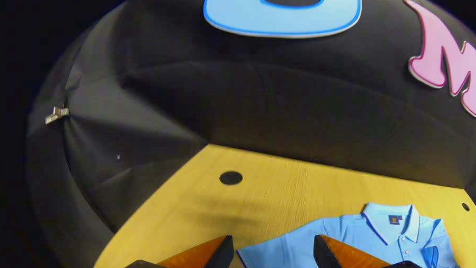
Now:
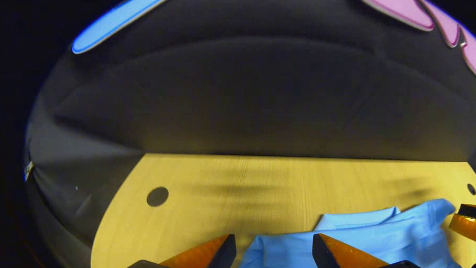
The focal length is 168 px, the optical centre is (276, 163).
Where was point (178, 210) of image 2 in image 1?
[253, 192]
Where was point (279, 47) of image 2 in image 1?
[370, 94]
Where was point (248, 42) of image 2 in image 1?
[357, 87]
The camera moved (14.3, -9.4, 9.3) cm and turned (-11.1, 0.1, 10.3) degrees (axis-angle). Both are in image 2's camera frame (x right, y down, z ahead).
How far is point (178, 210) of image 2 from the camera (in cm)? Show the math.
Match in image 1: (253, 192)
Lens distortion: too large to triangulate
Depth ~ 27.1 cm
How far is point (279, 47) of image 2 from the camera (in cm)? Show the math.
Match in image 1: (370, 94)
Lens distortion: too large to triangulate
Depth ~ 13.2 cm
